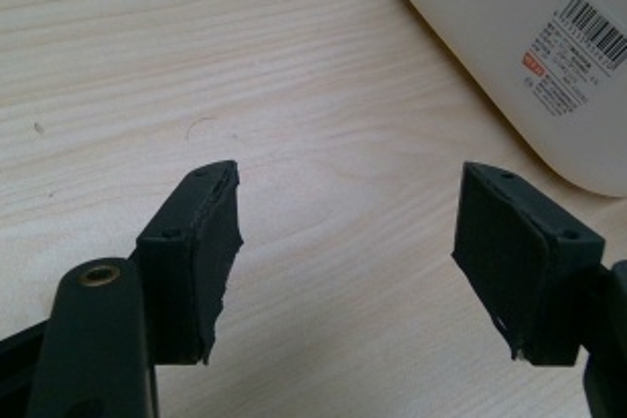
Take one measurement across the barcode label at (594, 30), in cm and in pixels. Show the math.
Actual size: about 2.4 cm
Edges: (568, 4), (624, 60)
Apparent size = sqrt((624 - 568)^2 + (60 - 4)^2) = 79 px
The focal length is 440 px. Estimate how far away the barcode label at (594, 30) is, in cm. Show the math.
Distance from the camera = focal length * actual size / apparent size = 440 * 2.4 / 79 = 13.4 cm
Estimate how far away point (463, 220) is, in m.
0.099
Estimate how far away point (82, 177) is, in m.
0.151
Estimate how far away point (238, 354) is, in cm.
12.8
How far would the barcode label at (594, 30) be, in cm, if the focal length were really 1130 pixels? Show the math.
Distance from the camera = focal length * actual size / apparent size = 1130 * 2.4 / 79 = 34.3 cm
